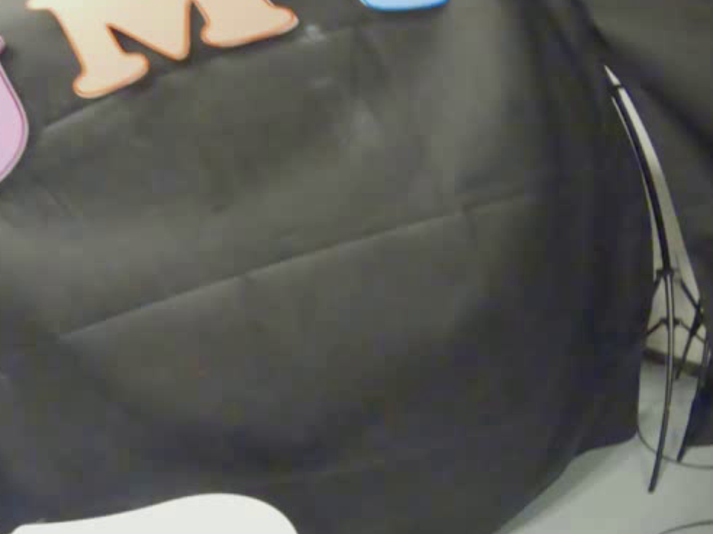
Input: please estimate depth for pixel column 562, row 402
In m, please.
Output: 0.734 metres
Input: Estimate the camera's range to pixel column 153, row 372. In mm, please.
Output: 607 millimetres
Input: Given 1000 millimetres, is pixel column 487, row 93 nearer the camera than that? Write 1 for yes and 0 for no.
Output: 1
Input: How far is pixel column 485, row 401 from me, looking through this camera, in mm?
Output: 695 millimetres
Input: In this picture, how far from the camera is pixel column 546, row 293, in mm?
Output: 710 millimetres
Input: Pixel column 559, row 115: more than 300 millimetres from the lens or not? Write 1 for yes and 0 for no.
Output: 1
